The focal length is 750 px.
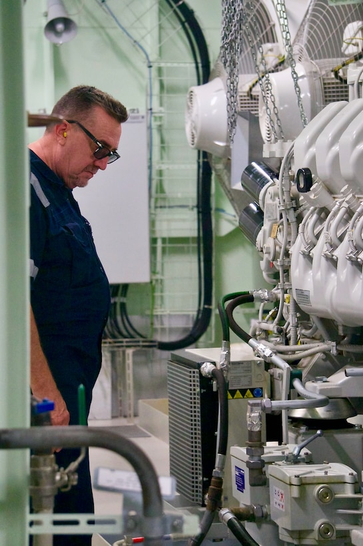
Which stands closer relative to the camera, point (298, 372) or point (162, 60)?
point (298, 372)

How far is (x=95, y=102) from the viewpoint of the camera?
2.26 m

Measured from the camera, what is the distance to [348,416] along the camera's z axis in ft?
9.55

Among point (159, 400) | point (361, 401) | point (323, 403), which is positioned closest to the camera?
point (323, 403)

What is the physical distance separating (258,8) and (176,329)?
8.46ft

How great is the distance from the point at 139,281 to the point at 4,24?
189 inches

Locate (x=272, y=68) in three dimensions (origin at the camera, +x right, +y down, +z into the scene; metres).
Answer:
(0.55, -1.24, 4.55)

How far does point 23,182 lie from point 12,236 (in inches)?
3.0

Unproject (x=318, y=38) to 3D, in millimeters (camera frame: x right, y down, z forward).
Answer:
(802, -1378, 4410)

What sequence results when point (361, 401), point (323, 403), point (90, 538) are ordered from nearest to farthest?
point (90, 538) → point (323, 403) → point (361, 401)

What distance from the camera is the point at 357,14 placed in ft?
14.4

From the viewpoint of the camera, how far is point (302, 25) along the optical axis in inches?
161

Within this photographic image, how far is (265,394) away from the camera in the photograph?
3.35m

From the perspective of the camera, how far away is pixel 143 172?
580 cm

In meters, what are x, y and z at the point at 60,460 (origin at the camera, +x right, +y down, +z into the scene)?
(-0.31, 0.47, 1.90)

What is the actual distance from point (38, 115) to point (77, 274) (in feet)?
3.87

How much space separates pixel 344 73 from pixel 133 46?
2.49 m

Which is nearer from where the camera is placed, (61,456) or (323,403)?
(61,456)

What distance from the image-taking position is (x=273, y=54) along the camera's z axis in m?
4.57

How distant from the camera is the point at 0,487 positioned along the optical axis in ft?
3.25

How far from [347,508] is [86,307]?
1.05m

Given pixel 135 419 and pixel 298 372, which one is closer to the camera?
pixel 298 372

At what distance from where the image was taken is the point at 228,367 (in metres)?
3.20
